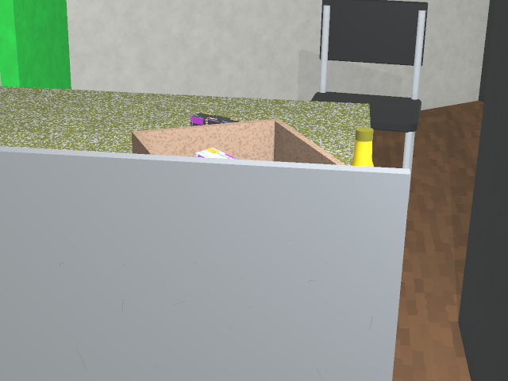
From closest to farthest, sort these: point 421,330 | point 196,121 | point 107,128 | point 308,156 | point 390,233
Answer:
point 390,233, point 308,156, point 196,121, point 107,128, point 421,330

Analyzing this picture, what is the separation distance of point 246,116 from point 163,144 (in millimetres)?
743

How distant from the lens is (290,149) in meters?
1.65

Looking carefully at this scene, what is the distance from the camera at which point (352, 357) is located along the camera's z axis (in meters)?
1.12

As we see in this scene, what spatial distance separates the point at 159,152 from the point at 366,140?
0.42m

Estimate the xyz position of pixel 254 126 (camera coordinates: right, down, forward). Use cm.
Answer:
(0.1, -12.6, 169.8)

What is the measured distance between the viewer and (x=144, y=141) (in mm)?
1566

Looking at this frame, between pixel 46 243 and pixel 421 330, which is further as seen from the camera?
pixel 421 330

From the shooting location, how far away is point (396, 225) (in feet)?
3.44

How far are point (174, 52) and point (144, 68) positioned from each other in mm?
171

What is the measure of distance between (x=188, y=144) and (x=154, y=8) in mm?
2458

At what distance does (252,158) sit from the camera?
5.644 ft

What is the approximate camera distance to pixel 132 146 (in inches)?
64.10

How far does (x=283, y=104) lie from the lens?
8.155 feet

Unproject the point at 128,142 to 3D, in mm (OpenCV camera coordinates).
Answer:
(-309, -118, 2119)

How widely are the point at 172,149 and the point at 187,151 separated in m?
0.03

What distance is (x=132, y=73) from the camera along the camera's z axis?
13.184 feet

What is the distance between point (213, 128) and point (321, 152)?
246 mm

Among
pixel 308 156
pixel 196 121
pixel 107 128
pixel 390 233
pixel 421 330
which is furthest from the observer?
pixel 421 330

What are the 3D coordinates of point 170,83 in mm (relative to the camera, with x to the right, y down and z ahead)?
(-403, -513, 4145)

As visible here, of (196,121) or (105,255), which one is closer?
(105,255)

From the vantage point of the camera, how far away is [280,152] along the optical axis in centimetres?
170.1

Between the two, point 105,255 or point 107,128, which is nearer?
point 105,255
